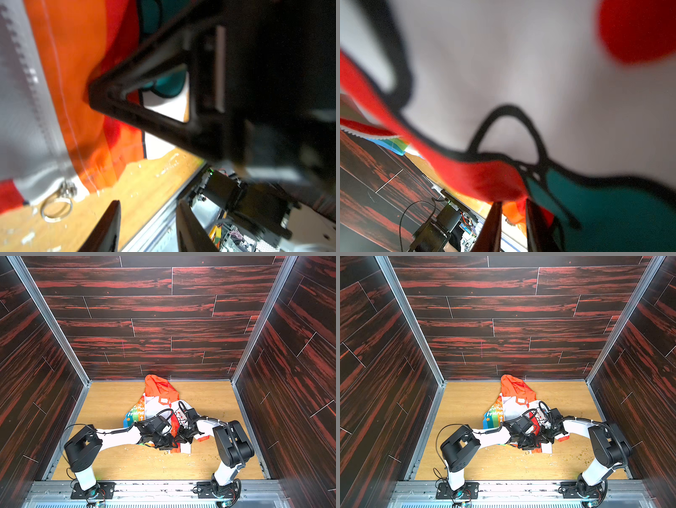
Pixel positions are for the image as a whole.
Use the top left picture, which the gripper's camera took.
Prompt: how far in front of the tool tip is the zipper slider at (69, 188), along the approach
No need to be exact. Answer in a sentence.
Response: The forward distance from the fingertips along the approach axis to the zipper slider at (69, 188) is 2 centimetres.

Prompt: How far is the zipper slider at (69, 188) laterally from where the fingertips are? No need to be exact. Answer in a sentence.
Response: In the left-right direction, the zipper slider at (69, 188) is displaced from the claw by 6 centimetres to the left.

